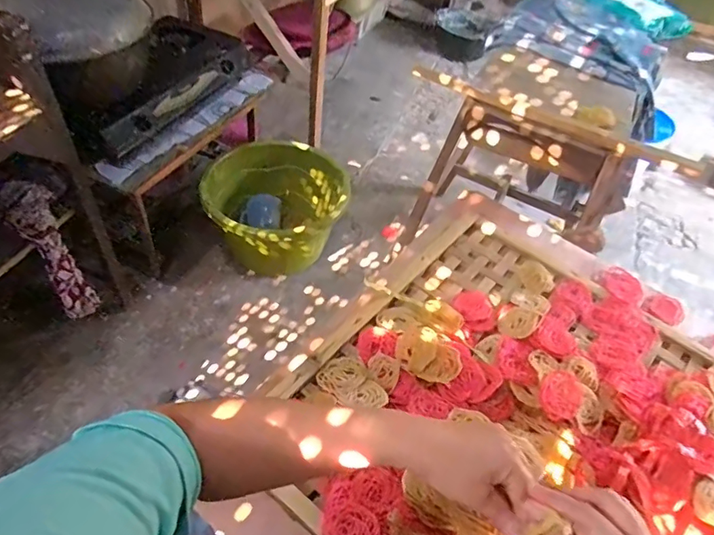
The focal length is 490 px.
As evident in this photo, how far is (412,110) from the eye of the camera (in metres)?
2.66

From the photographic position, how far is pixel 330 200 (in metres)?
1.90

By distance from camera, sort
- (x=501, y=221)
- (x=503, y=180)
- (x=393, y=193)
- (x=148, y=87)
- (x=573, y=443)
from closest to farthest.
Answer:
(x=573, y=443), (x=501, y=221), (x=148, y=87), (x=503, y=180), (x=393, y=193)

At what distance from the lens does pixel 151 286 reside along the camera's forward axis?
5.689ft

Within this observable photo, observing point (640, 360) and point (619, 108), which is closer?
point (640, 360)

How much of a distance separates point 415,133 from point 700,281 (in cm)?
136.8

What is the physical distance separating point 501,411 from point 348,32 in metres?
1.96

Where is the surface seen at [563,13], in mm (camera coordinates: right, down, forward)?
(489, -604, 1215)

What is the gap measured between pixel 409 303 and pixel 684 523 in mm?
442

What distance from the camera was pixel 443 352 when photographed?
2.288ft

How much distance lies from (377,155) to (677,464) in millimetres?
1998

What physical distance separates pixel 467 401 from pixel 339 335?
0.21m

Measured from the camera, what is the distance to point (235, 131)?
1.83 metres

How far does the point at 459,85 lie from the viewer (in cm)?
102.3

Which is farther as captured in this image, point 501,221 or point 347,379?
point 501,221

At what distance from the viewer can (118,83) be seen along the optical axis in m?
1.33

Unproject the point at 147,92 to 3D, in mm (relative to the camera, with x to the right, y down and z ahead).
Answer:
(-620, -517, 1445)

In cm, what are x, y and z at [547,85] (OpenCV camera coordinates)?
(41.3, -39.5, 110.6)

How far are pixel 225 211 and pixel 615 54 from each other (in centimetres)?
129.0

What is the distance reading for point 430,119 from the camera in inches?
102.82

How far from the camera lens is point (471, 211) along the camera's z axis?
96.6 cm

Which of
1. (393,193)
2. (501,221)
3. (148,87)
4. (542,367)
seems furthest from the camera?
(393,193)

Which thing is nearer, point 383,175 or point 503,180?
point 503,180
